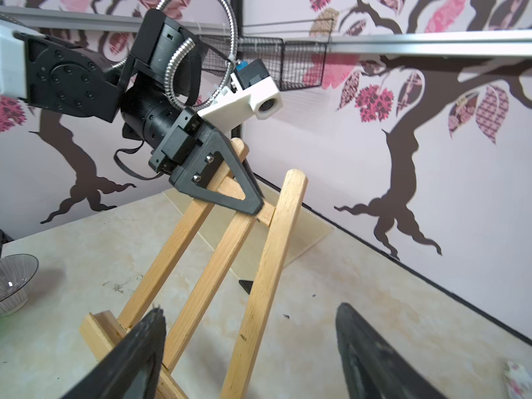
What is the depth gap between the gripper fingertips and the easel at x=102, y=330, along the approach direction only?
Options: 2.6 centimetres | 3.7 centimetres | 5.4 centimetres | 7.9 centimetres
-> 7.9 centimetres
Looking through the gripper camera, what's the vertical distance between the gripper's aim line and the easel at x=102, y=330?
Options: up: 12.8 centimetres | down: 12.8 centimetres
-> down: 12.8 centimetres
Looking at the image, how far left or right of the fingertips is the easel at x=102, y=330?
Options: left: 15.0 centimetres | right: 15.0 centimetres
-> left: 15.0 centimetres
